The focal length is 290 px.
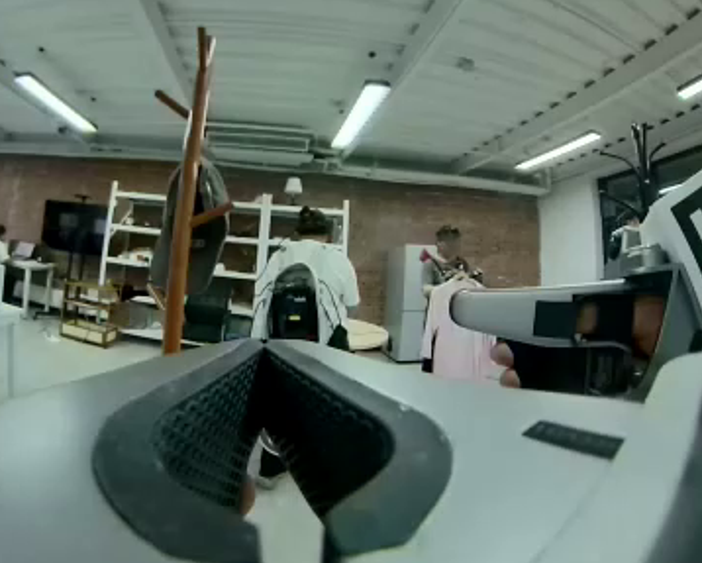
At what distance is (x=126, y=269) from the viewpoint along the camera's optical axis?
3131 mm

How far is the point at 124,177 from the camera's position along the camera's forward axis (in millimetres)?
3075

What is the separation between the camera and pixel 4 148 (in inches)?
85.26

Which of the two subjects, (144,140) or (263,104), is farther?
(144,140)

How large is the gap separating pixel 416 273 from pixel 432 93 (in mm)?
2092

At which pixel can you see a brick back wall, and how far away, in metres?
(18,189), 2.479 metres

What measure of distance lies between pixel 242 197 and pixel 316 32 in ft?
8.188

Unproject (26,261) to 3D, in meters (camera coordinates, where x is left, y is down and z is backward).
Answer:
(4.212, 0.063, -2.484)

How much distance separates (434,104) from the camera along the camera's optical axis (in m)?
2.745

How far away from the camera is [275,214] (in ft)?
11.489

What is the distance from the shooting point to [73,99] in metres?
1.907

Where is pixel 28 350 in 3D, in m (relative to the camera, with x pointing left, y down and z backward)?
(2.905, 0.923, -1.830)

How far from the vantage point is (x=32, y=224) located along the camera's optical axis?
104.14 inches

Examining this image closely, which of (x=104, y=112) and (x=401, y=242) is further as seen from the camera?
(x=401, y=242)

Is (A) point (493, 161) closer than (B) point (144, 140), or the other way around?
(B) point (144, 140)

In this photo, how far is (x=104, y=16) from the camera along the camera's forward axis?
3.283 feet

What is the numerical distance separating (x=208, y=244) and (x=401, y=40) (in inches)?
85.00

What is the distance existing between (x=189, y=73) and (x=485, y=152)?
3.841 metres
